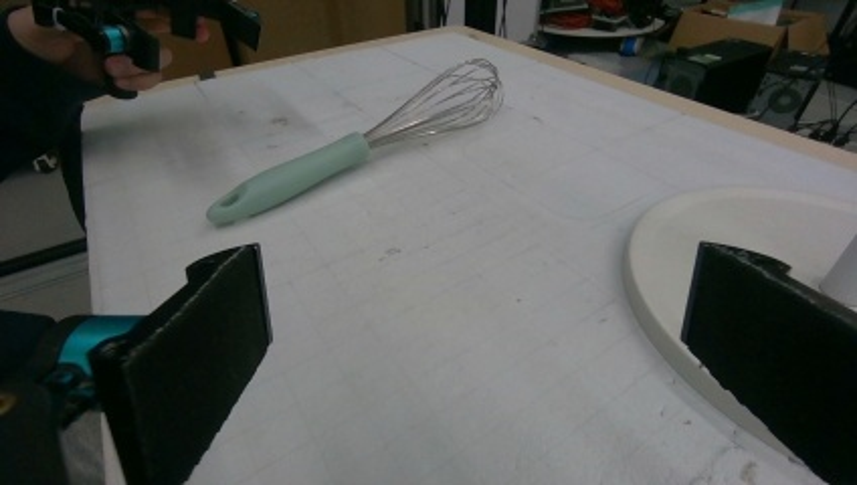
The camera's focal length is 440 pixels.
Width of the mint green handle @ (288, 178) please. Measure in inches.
1.0 inches

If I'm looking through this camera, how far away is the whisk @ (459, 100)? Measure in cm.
46.5 centimeters

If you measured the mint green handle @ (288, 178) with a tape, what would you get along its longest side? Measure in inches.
5.1 inches

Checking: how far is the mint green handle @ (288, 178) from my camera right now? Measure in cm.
31.1 centimeters

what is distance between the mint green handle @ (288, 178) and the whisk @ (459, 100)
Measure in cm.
22.9 centimeters

